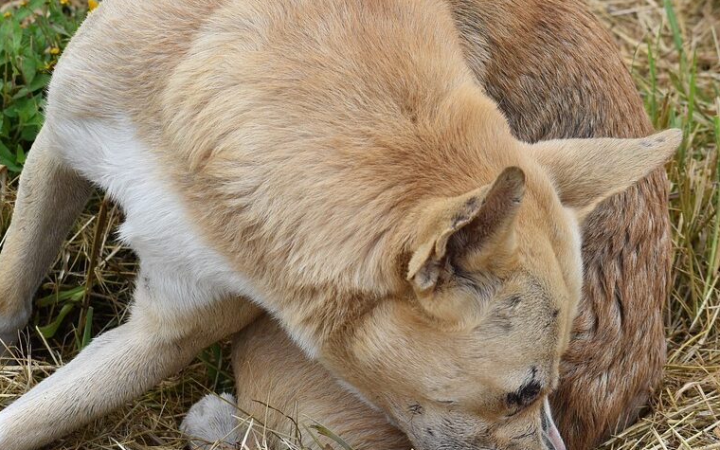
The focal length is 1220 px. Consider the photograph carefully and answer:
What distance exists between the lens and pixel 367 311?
11.0 ft

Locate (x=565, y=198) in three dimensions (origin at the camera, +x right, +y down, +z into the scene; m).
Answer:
(0.60, -0.08, 3.58)

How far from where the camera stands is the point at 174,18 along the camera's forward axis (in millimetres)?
3609

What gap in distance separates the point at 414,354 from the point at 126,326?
39.7 inches

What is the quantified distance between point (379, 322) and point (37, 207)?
134cm

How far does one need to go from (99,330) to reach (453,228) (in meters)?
1.95

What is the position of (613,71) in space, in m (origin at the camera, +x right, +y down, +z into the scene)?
(0.91, -0.55, 4.41)

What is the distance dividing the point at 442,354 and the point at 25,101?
2.01 m

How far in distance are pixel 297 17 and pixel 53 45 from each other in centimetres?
143

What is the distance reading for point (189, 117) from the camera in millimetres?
3423

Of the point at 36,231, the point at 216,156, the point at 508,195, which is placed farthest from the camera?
the point at 36,231

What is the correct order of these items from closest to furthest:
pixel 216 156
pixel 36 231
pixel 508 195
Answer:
pixel 508 195
pixel 216 156
pixel 36 231

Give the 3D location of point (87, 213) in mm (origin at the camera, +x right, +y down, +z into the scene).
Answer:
(-1031, -43, 4586)

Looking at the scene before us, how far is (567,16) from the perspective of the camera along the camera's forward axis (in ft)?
14.4

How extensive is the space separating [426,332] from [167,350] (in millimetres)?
916

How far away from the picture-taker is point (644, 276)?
13.5 ft

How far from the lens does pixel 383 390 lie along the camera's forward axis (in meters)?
3.50

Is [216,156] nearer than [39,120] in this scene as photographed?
Yes

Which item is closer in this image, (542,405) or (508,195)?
(508,195)

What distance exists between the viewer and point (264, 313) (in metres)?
3.83

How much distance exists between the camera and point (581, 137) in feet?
13.8

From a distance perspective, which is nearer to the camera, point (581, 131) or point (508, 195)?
point (508, 195)

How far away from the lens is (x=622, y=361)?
3.96 m
